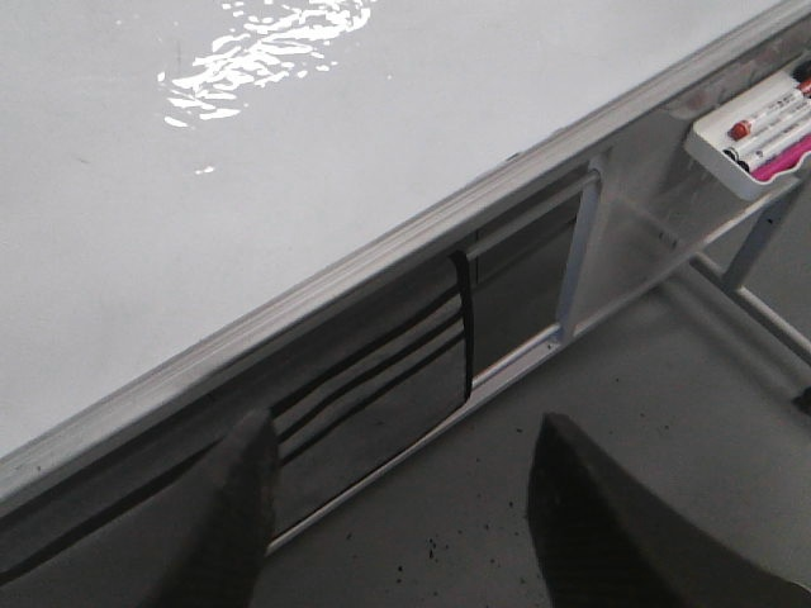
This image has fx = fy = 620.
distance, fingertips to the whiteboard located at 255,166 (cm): 23
